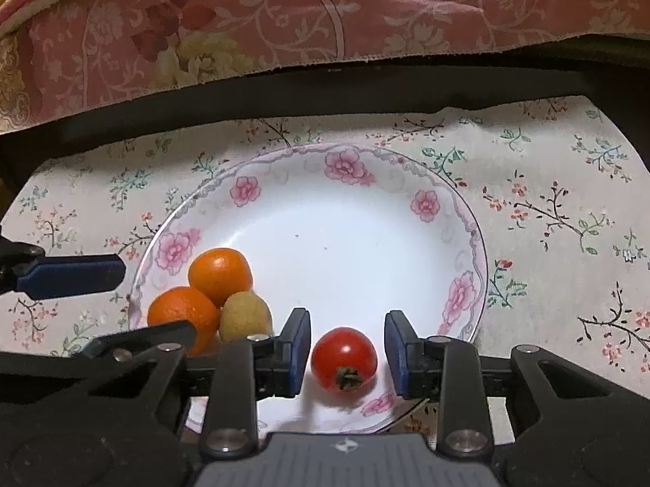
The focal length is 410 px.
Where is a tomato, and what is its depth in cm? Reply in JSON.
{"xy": [343, 359], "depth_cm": 15.6}
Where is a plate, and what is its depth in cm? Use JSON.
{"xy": [342, 168], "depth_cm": 24.9}
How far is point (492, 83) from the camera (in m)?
0.28
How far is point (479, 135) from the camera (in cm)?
27.3
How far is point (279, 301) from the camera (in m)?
0.21
